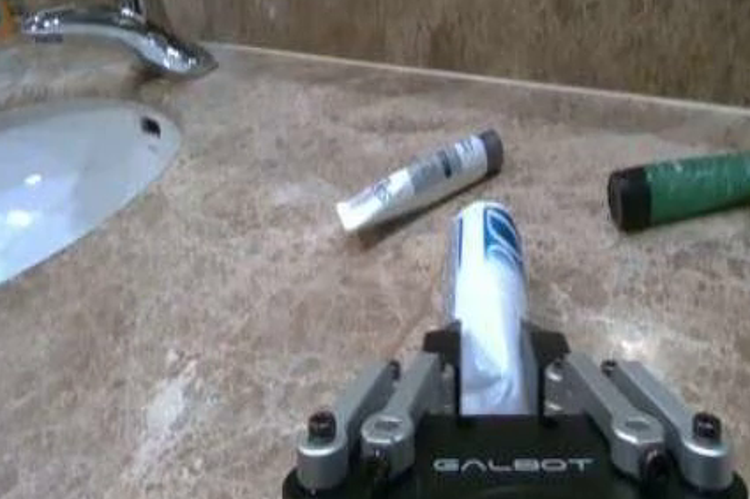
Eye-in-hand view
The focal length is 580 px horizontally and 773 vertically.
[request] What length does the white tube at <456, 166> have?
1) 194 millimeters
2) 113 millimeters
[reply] 2)
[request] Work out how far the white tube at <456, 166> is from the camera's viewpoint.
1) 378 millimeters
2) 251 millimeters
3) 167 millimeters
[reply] 1)
